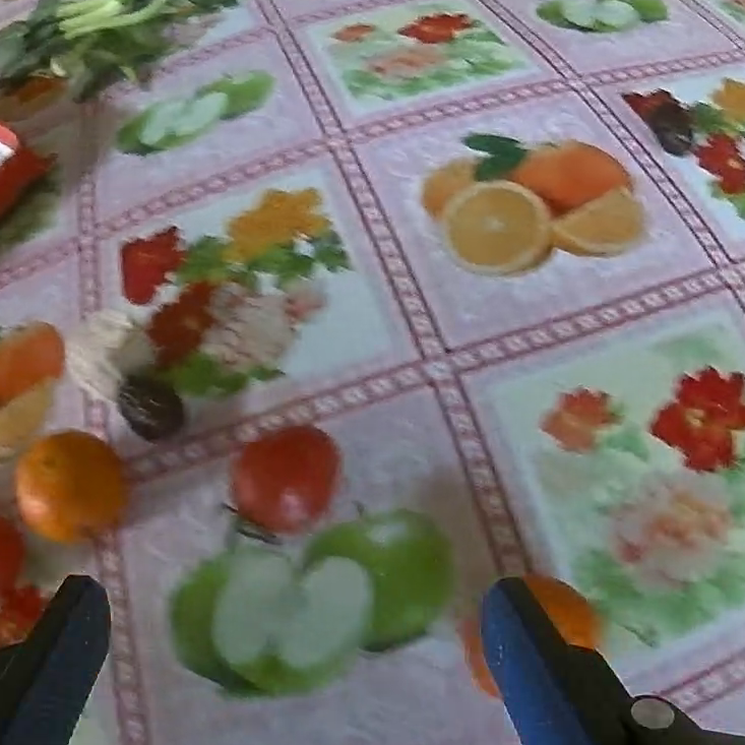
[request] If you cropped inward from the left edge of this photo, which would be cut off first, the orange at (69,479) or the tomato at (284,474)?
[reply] The orange
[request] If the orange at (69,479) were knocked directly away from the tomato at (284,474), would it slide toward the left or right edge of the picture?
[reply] Left
